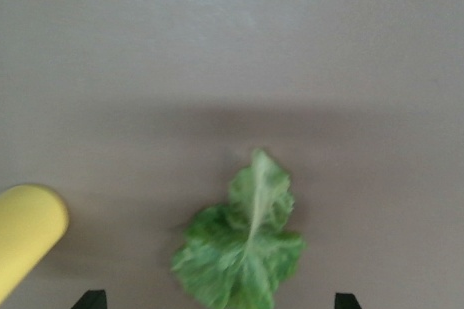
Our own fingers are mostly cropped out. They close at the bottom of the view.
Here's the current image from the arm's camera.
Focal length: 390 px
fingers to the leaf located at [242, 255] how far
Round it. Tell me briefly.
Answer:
Close to 0.20 m.
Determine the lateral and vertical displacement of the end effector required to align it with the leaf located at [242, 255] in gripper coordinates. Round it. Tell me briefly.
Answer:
You'd move 0.01 m to the right and 0.05 m down.
